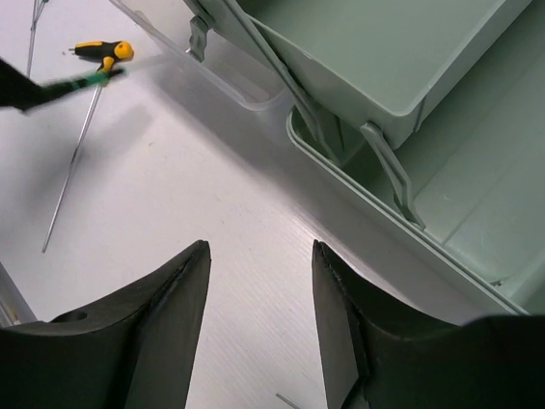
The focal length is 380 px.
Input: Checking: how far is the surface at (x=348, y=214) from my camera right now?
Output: 33.3 cm
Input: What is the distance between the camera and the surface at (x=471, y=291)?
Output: 24.8 cm
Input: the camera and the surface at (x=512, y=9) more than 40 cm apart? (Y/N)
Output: N
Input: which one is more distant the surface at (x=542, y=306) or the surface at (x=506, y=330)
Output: the surface at (x=542, y=306)
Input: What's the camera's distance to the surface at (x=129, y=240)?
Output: 37.5 cm
